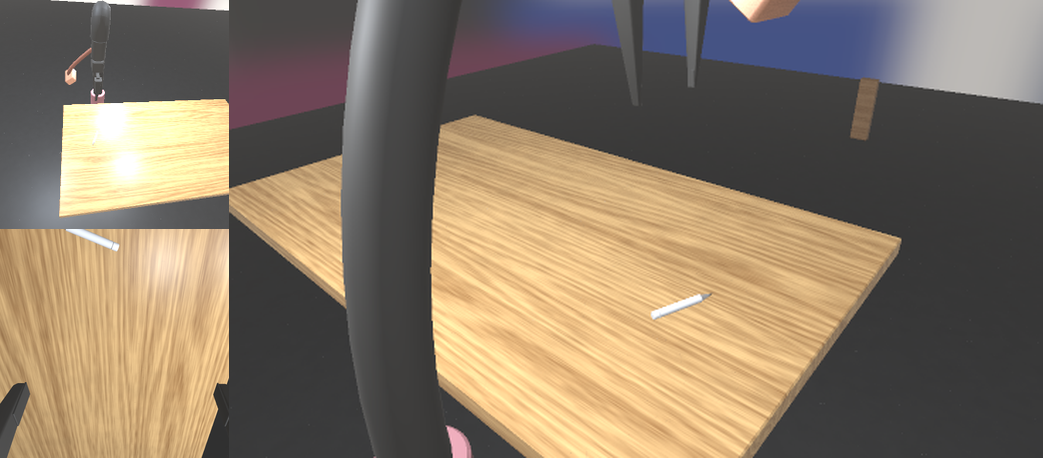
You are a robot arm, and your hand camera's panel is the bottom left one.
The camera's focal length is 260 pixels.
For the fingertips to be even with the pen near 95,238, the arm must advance 11 in.
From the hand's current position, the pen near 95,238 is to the left.
